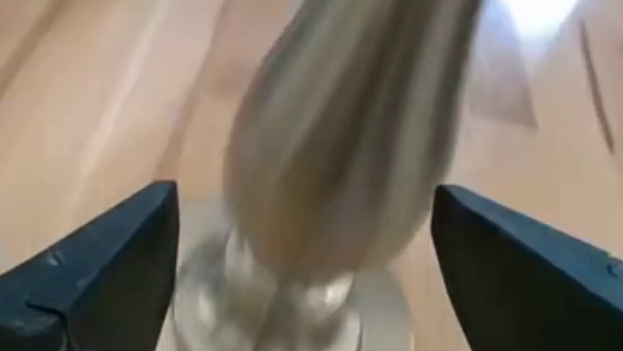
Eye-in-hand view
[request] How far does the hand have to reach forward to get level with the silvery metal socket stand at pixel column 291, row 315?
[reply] 62 mm.
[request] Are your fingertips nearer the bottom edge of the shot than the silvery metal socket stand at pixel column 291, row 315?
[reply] No.
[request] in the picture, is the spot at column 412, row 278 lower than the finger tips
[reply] Yes.
